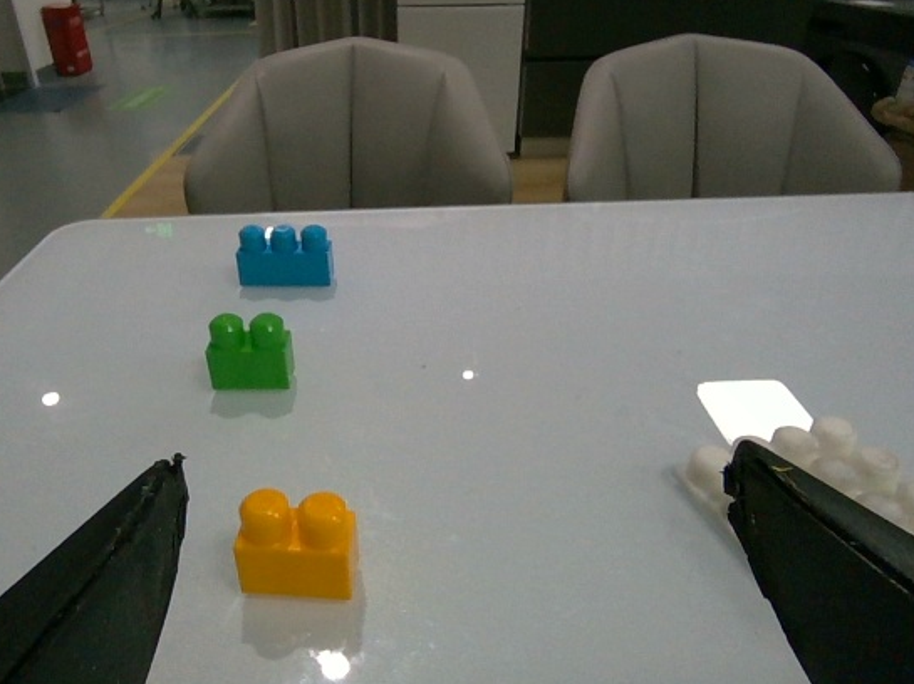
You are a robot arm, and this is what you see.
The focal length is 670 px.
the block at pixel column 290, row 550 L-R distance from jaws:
6cm left
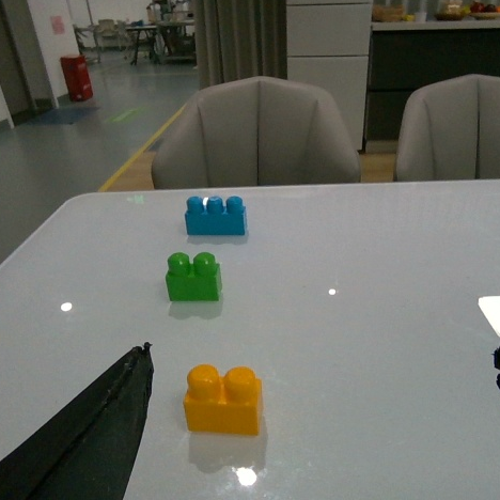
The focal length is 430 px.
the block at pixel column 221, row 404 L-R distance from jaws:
5cm left
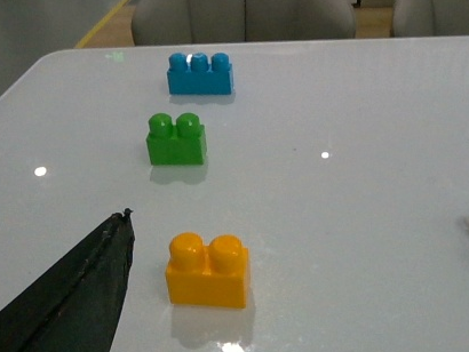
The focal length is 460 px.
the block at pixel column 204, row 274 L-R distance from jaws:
6cm left
